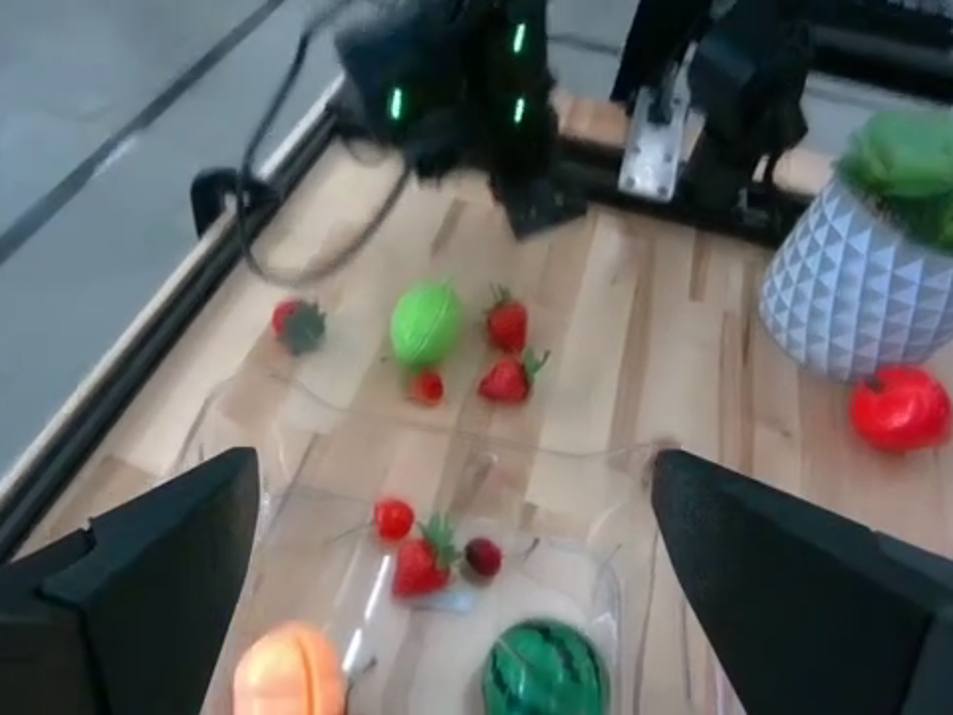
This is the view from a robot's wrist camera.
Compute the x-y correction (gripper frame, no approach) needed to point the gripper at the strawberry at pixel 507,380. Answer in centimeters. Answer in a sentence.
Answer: In the end effector's frame, pointing the fingers straight at the strawberry at pixel 507,380 calls for a shift of 6.2 centimeters right and 10.7 centimeters down.
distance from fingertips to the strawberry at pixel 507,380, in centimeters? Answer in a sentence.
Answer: From the fingertips, the distance to the strawberry at pixel 507,380 comes to 34.2 centimeters.
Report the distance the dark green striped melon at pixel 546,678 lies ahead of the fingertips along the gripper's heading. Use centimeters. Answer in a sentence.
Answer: Along the tool axis, the dark green striped melon at pixel 546,678 sits beyond the tool tip by 13.0 centimeters.
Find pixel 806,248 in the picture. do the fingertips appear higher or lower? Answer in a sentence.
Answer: In the picture, the fingertips appear lower than pixel 806,248.
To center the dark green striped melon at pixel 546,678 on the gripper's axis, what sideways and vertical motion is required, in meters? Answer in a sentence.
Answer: To center the dark green striped melon at pixel 546,678 on the tool axis, the gripper moves 0.056 meters right and 0.180 meters down.
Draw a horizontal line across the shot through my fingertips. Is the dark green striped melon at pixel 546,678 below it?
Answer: Yes.
